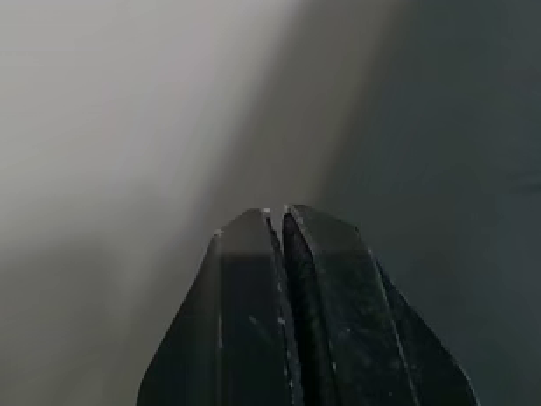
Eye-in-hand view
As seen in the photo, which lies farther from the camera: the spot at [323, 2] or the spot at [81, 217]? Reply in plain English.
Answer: Out of the spot at [323, 2] and the spot at [81, 217], the one further from the camera is the spot at [323, 2].
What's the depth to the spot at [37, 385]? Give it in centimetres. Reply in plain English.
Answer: From the viewpoint of this photo, the spot at [37, 385] is 11.7 centimeters away.
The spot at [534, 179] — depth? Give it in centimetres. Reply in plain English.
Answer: In camera coordinates, the spot at [534, 179] has a depth of 11.9 centimeters.
